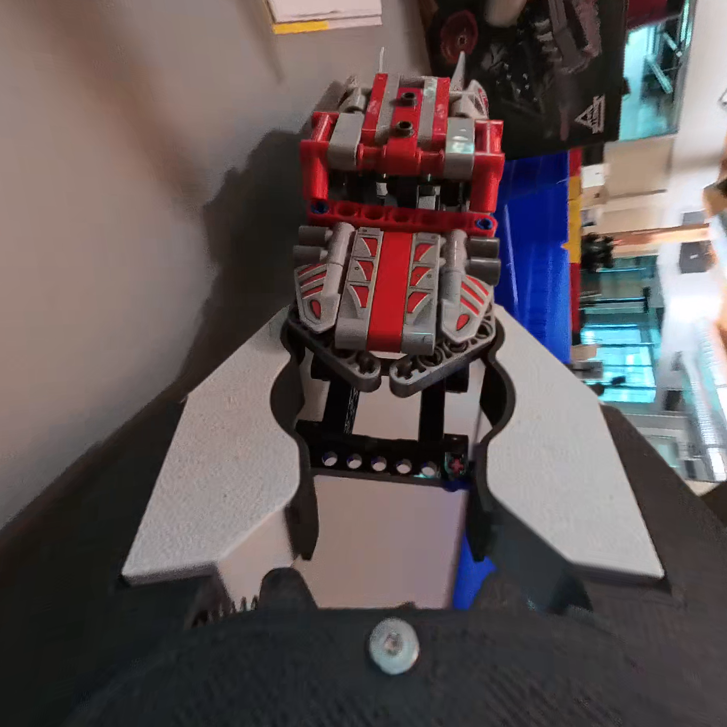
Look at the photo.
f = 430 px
what is distance of the spot at pixel (494, 106) to the camera 337 mm
Tell me the distance from the viewpoint to the spot at pixel (103, 494). 76 mm
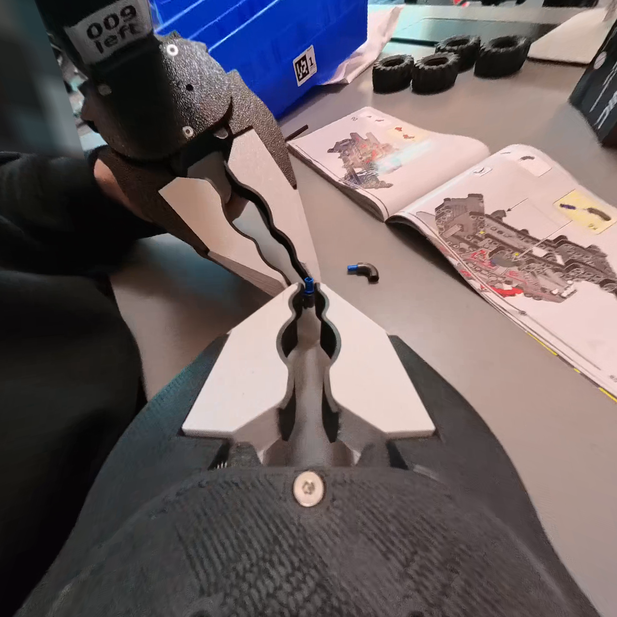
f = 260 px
what is distance of the spot at pixel (510, 22) to the camera 413 mm
Tell me the distance from the viewpoint to the spot at pixel (423, 222). 199 mm
